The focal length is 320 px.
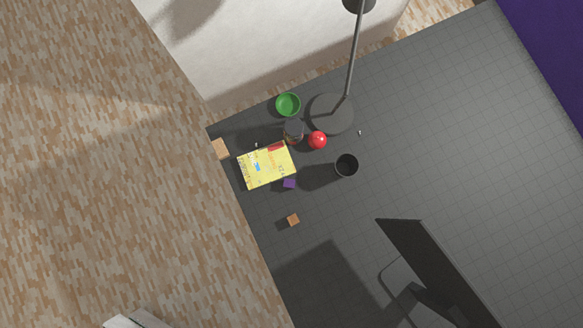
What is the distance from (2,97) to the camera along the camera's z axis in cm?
193.6

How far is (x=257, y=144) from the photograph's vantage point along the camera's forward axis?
1.103 m

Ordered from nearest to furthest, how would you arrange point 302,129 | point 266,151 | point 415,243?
1. point 415,243
2. point 302,129
3. point 266,151

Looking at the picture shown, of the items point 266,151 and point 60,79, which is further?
point 60,79

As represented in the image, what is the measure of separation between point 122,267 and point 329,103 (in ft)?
4.885

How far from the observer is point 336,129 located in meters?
1.105

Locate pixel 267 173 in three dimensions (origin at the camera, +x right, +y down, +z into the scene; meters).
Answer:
(-0.080, 0.032, 1.079)

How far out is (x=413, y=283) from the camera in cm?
101.6

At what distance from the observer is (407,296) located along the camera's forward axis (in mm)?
1029

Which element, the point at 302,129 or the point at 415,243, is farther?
the point at 302,129

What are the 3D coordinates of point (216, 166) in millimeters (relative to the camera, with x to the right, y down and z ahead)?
(-441, 13, 1883)

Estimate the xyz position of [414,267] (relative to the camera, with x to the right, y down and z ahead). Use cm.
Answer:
(34.4, 28.8, 89.7)

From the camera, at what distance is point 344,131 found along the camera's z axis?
43.61 inches

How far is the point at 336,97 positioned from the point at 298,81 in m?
0.897

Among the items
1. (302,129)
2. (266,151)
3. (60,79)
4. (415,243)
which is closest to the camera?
(415,243)

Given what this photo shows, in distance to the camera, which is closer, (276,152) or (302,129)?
(302,129)

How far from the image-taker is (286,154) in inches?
42.89

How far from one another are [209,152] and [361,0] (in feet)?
4.451

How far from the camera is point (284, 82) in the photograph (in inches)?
77.24

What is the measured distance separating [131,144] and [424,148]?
161.5cm

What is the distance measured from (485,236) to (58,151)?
2200 mm

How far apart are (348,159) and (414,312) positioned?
527 millimetres

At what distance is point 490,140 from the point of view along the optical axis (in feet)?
3.684
